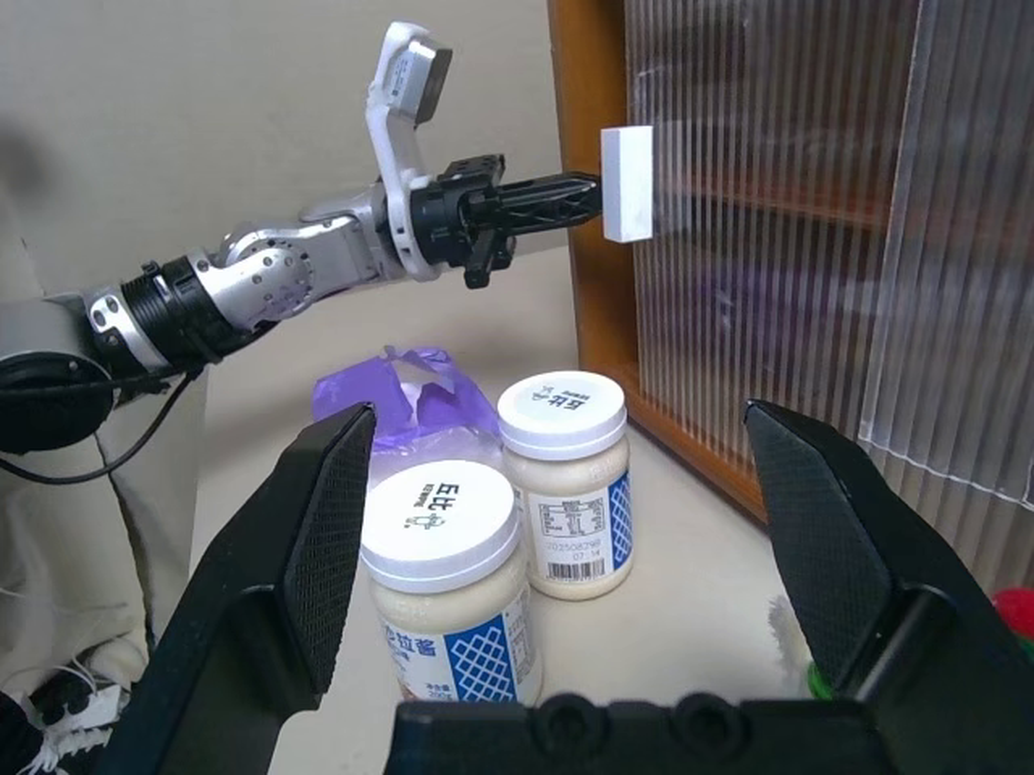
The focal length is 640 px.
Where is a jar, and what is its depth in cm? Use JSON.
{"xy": [443, 552], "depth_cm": 20.2}
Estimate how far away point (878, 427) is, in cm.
23.5
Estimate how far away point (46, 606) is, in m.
0.999
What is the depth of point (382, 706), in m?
0.271
